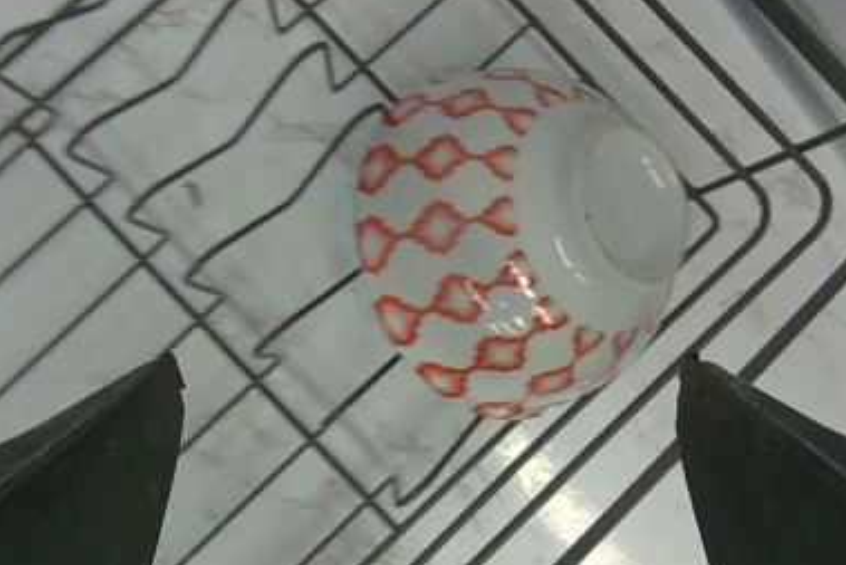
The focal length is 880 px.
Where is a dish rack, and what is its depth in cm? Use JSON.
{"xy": [77, 159], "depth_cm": 34.2}
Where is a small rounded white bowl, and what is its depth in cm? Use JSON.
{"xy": [523, 219], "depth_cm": 24.0}
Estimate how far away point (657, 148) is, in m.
0.257
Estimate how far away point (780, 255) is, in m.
0.358
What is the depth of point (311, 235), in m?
0.346
